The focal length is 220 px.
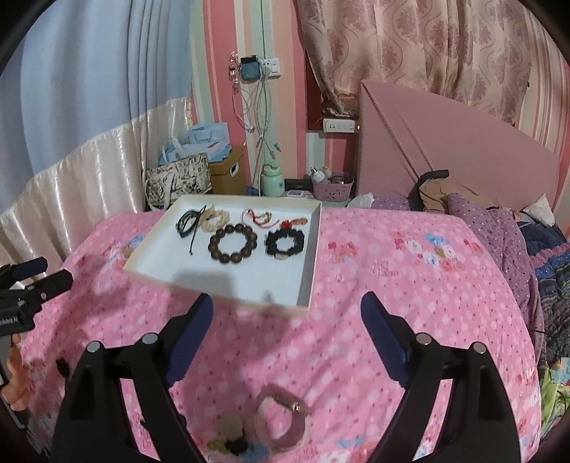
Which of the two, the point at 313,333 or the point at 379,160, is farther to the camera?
the point at 379,160

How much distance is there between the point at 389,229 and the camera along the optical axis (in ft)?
1.30

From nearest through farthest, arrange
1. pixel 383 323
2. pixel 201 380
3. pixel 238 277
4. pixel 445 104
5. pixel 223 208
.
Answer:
pixel 383 323 → pixel 201 380 → pixel 238 277 → pixel 223 208 → pixel 445 104

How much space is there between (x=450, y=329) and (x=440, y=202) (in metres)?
0.77

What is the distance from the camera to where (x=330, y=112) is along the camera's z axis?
87.5cm

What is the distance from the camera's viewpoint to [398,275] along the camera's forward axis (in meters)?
0.31

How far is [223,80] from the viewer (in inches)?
31.29

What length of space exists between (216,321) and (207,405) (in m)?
0.12

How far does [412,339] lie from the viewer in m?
0.07

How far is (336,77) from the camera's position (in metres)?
0.76

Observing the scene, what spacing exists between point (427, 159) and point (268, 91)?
2.584 feet

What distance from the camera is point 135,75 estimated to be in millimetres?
402

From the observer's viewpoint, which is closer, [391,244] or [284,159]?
[391,244]

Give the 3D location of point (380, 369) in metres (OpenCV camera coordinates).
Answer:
(0.116, 0.167, 0.214)

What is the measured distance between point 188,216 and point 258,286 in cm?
23.0

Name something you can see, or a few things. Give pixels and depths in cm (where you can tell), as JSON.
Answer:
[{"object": "bed", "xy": [409, 285], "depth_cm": 29.7}, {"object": "pink padded headboard", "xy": [445, 142], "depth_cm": 76.8}, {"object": "wall", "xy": [221, 71], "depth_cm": 76.3}, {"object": "blue curtain", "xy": [88, 71]}, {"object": "socket", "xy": [272, 66], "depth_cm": 73.5}]

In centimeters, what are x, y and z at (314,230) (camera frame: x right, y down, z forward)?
(5.3, -0.5, 40.3)

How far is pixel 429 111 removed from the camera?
0.72m
